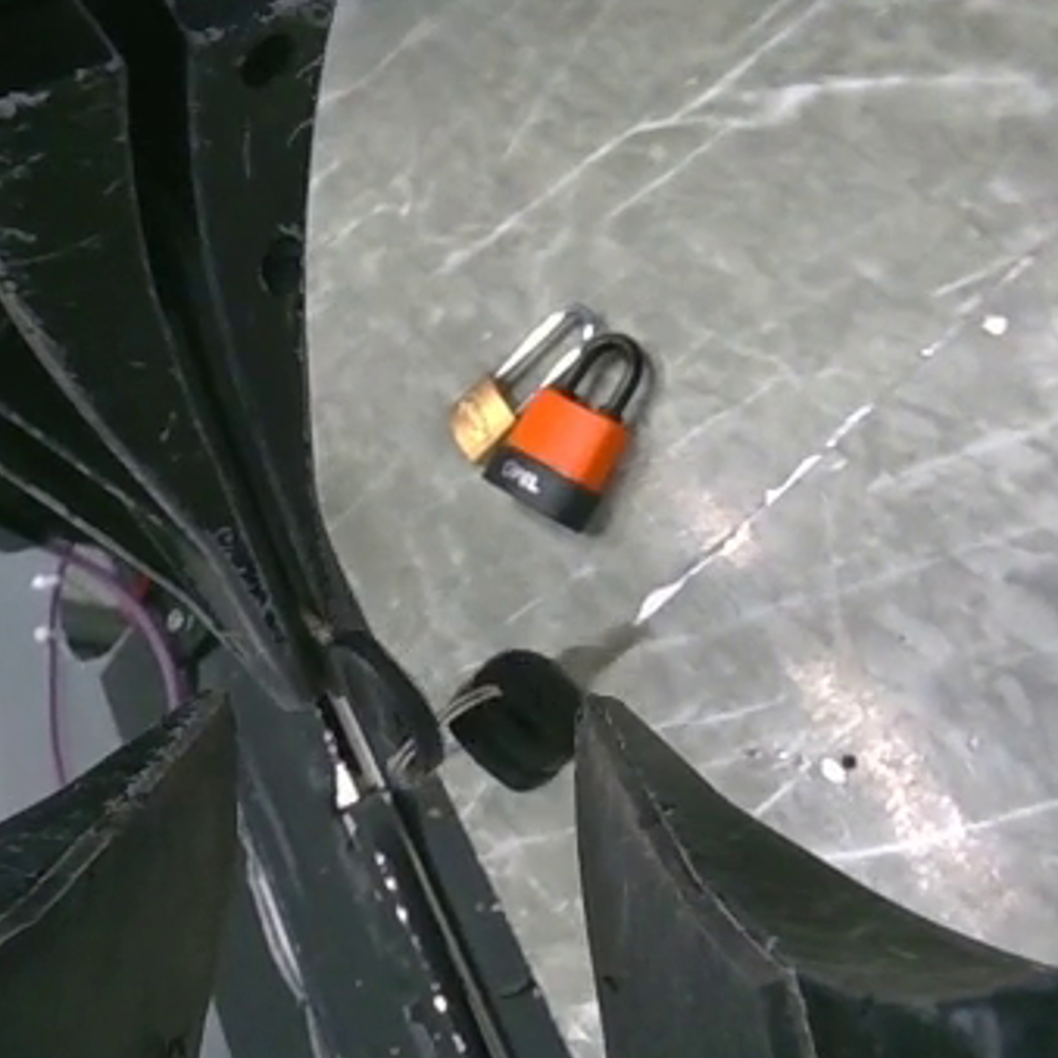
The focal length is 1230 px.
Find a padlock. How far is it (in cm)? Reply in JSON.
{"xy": [560, 454], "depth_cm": 44.6}
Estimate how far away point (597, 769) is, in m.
0.127
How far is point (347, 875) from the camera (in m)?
0.503
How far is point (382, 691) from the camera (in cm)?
18.7
